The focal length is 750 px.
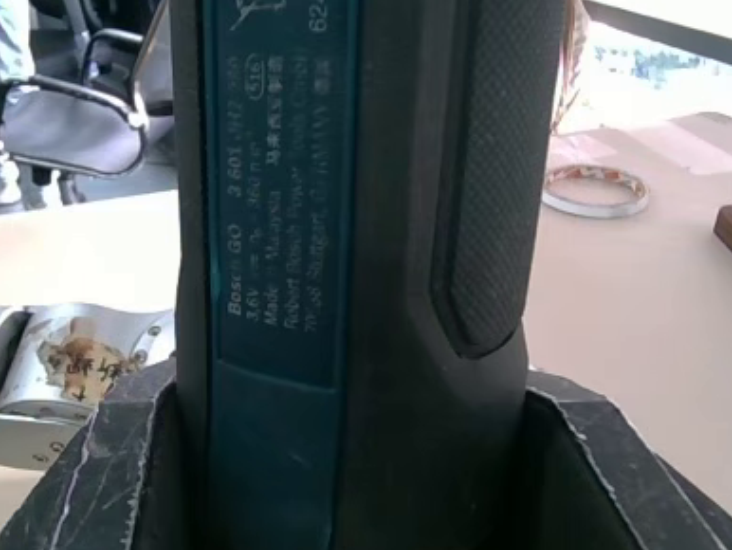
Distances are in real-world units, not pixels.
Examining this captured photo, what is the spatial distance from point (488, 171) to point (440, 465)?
0.028 metres

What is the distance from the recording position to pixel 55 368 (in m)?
0.255

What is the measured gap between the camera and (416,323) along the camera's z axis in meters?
0.066

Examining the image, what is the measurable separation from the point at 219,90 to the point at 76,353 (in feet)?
0.716

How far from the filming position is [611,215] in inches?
24.31

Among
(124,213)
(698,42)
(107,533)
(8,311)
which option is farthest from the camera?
(698,42)

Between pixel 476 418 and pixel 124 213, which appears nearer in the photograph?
pixel 476 418

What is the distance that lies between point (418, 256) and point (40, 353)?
23.0 cm

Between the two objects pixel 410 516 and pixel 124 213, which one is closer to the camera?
pixel 410 516

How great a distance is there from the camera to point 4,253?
0.546 m

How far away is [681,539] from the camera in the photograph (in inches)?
2.49

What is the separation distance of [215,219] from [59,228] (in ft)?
1.866

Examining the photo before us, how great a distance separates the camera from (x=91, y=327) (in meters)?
0.263

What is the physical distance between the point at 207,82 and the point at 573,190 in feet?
2.041

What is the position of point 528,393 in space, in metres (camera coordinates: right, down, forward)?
(0.017, 0.013, 0.083)

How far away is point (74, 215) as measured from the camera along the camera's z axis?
0.604 metres

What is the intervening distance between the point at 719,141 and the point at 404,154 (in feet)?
2.507

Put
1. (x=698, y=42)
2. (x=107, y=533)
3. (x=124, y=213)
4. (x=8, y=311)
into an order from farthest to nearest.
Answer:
1. (x=698, y=42)
2. (x=124, y=213)
3. (x=8, y=311)
4. (x=107, y=533)

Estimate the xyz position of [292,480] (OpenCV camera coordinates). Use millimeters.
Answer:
(-7, 20, 71)

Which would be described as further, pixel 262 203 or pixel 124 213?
pixel 124 213

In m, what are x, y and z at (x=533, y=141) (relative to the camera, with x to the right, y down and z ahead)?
(0.015, -0.012, 0.068)

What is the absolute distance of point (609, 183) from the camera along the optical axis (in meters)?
0.666

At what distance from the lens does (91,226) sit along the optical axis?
1.931 ft
